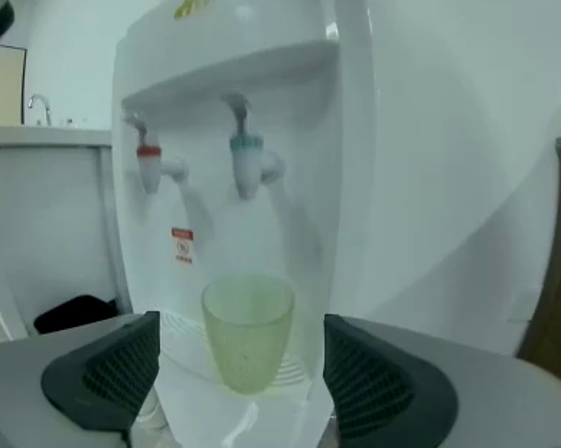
[INFO] farther item, the blue tap at (245, 157) vs point (85, 235): point (85, 235)
[INFO] true distance point (85, 235) to the red tap at (149, 163) (metres): 0.656
[INFO] the red tap at (149, 163) rearward offset from point (264, 12) (metres): 0.041
[INFO] measured depth of point (336, 300) (metres): 0.171
[INFO] distance camera to point (144, 147) (metres): 0.170
[INFO] camera range to point (266, 162) (metres): 0.188
